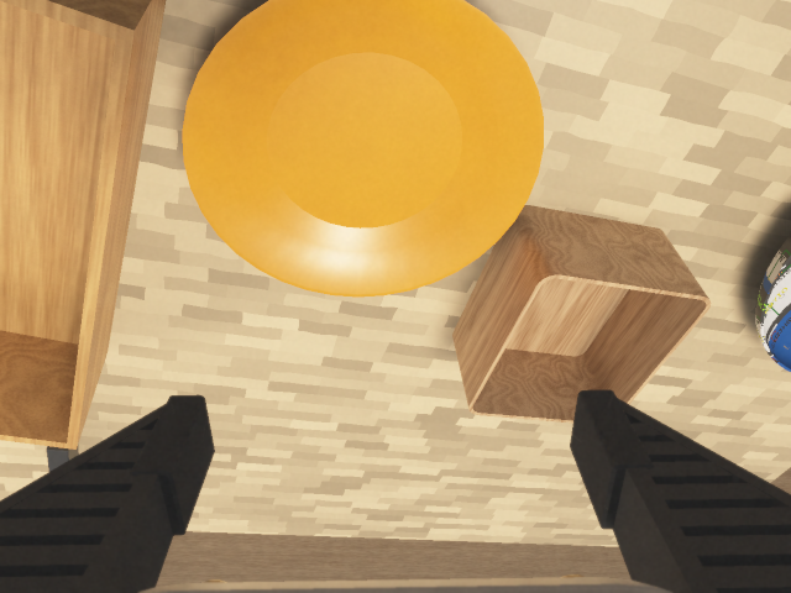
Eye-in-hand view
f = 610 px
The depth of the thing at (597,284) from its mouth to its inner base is 6.9 centimetres.
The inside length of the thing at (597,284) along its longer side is 13.4 centimetres.
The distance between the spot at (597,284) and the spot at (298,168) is 24.4 centimetres.
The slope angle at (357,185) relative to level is 0 degrees.
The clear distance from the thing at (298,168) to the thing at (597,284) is 0.9 centimetres.
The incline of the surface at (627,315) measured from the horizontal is 90 degrees.
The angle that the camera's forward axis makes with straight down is 44 degrees.
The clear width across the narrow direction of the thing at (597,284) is 11.7 centimetres.
